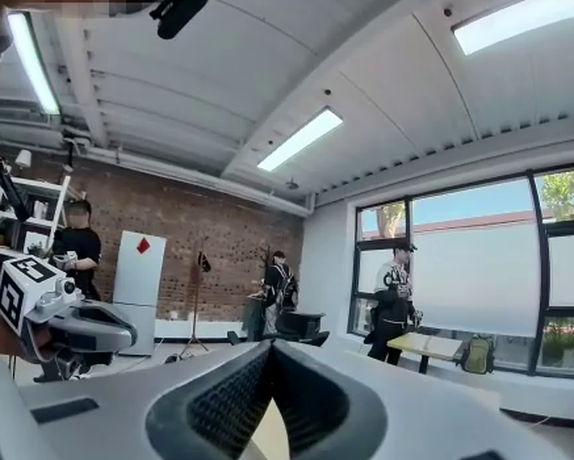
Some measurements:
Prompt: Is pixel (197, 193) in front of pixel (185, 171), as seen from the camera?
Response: nope

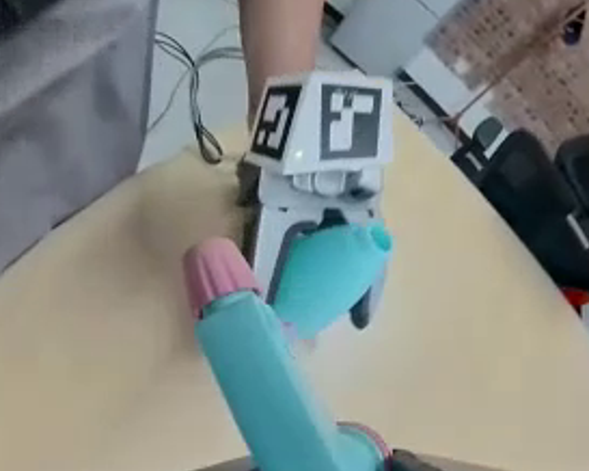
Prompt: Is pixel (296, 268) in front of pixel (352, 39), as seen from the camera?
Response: yep

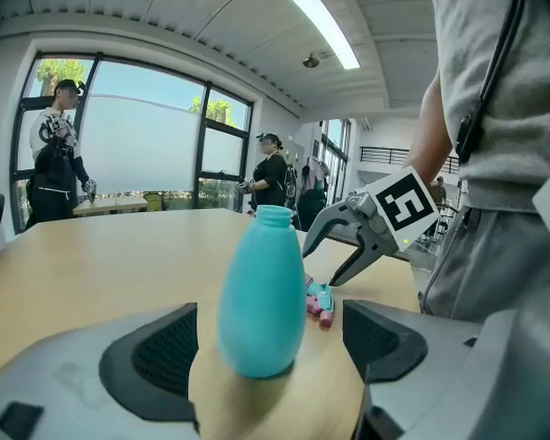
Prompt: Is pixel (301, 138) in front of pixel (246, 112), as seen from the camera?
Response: nope

